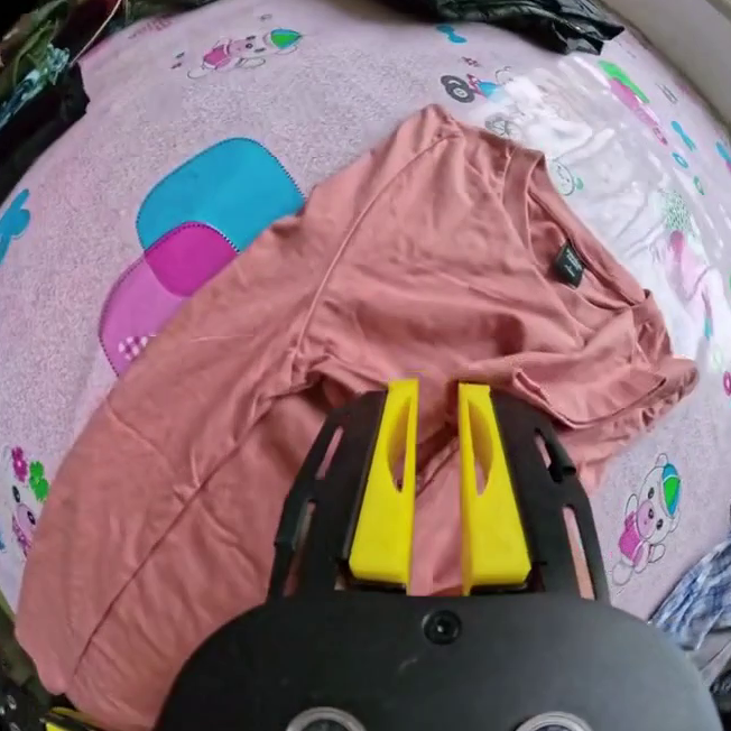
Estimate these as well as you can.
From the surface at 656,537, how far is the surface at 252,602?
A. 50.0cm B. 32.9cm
B. 32.9cm
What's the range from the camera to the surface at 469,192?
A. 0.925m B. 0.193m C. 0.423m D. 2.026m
B. 0.193m
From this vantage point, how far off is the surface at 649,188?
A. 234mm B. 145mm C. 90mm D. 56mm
A. 234mm
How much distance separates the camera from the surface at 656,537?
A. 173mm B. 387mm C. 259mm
A. 173mm
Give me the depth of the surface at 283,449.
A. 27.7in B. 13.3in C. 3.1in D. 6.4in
D. 6.4in
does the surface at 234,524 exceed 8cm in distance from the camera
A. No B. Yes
B. Yes
